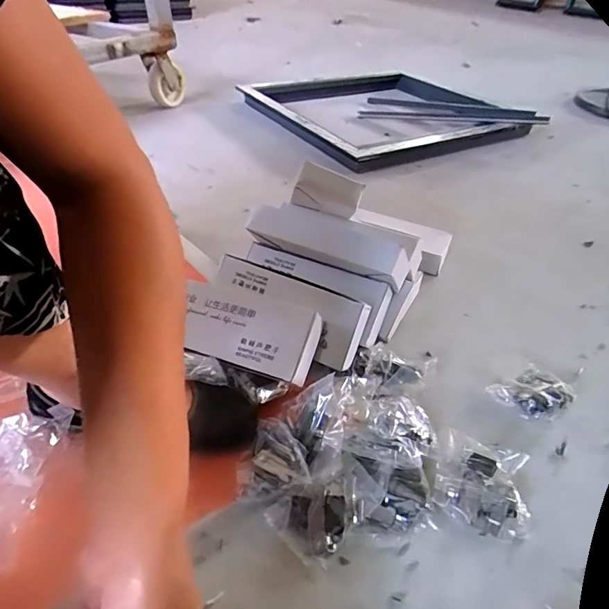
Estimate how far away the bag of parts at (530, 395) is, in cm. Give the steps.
Endpoints: (486, 388), (575, 396)
Physical span ≈ 11.5 cm
Span in the image = sqrt((575 - 486)^2 + (396 - 388)^2) = 89 px
Focal length ≈ 430 px
Depth = focal length * physical span / span in the image = 430 * 11.5 / 89 = 55.6 cm
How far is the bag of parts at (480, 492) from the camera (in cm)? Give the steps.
Endpoints: (438, 434), (521, 539)
Physical span ≈ 14.2 cm
Span in the image = sqrt((521 - 438)^2 + (539 - 434)^2) = 134 px
Depth = focal length * physical span / span in the image = 430 * 14.2 / 134 = 45.6 cm
